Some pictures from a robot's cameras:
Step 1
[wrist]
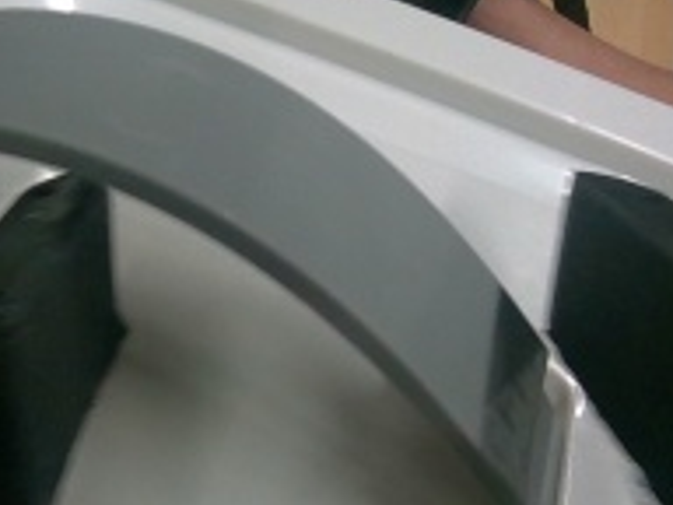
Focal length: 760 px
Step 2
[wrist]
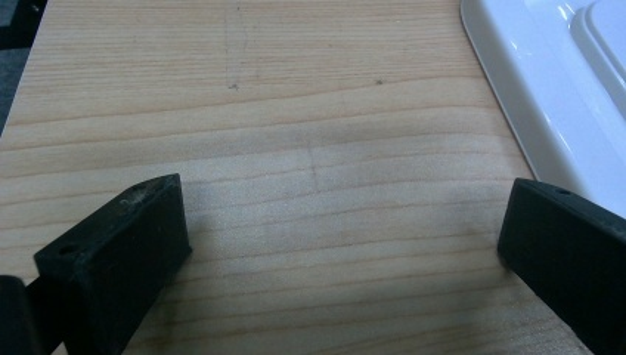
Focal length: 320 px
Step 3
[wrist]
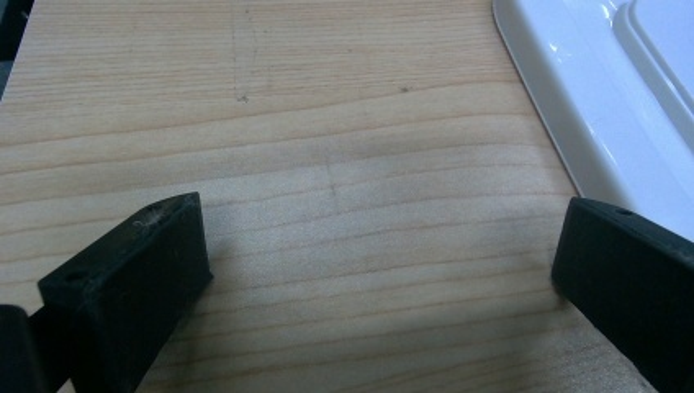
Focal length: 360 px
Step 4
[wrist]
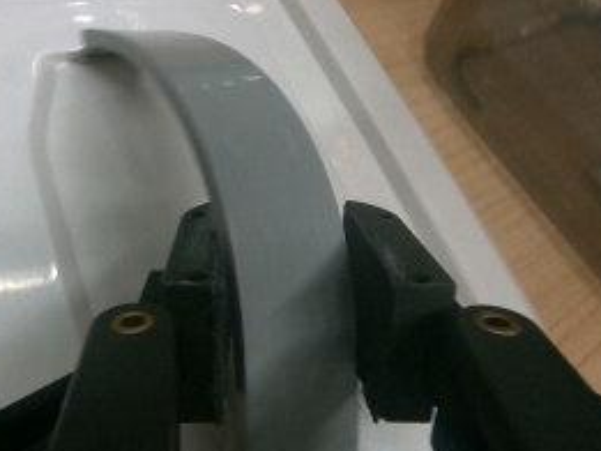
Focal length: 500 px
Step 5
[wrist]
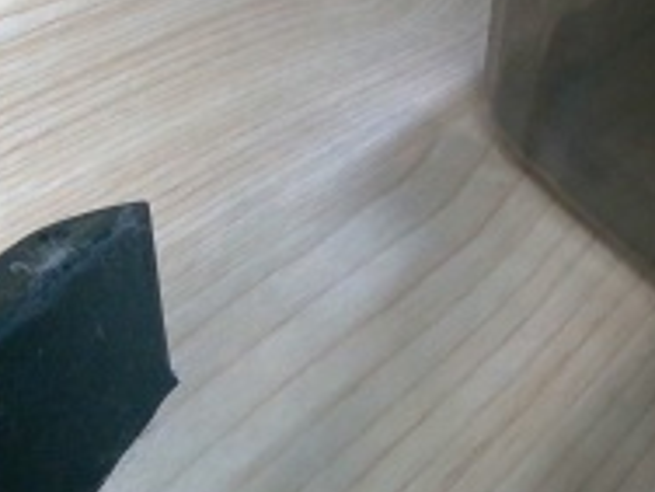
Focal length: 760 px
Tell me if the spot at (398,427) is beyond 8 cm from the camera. Yes
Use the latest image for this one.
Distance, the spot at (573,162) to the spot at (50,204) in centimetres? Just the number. 10.0
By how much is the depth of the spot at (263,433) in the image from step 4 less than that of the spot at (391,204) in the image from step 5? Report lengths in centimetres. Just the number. 7.2
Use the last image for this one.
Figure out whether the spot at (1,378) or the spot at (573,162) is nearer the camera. spot at (1,378)
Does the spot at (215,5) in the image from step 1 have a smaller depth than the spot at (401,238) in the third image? No
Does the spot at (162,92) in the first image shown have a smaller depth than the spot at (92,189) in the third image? Yes
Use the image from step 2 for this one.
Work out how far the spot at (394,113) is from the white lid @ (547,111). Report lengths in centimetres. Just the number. 4.8
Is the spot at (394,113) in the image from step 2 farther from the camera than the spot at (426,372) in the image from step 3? Yes
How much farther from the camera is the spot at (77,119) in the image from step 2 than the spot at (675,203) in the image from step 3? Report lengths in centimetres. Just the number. 2.1
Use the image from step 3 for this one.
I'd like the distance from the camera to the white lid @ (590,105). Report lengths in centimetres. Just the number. 10.6
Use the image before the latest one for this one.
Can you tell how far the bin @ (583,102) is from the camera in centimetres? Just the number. 21.1
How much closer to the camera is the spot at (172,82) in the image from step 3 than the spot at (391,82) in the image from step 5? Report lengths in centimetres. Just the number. 4.4
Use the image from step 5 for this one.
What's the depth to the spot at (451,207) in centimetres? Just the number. 15.2
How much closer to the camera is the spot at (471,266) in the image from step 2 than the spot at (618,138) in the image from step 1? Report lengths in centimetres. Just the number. 4.9
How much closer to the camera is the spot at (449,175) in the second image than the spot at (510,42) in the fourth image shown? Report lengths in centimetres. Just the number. 10.9
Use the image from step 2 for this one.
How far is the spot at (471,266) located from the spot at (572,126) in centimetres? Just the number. 5.6
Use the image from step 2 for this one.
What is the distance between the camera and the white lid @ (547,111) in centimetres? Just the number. 10.3
